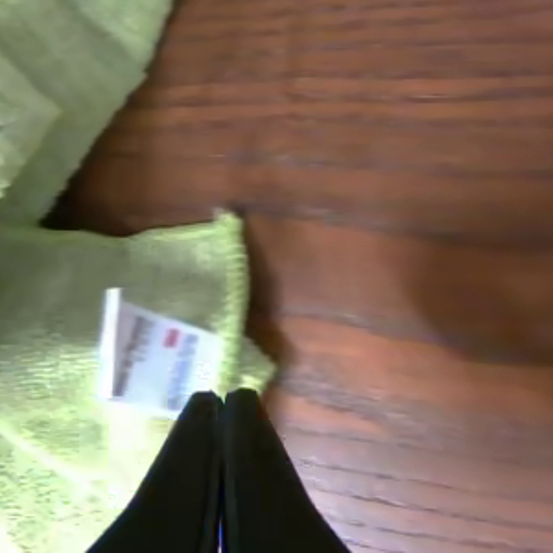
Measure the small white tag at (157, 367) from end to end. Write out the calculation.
True size ~ 2.2 cm
Opposite edges: (152, 415), (163, 316)
Apparent size = sqrt((163 - 152)**2 + (415 - 316)**2) = 100 px
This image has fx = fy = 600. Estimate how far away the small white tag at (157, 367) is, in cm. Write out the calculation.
Distance from the camera = focal length * true size / apparent size = 600 * 2.2 / 100 = 13.2 cm
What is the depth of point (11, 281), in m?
0.154
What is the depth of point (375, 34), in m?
0.155
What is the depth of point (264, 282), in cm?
15.7
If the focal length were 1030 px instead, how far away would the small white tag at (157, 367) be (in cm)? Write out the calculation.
Distance from the camera = focal length * true size / apparent size = 1030 * 2.2 / 100 = 22.7 cm
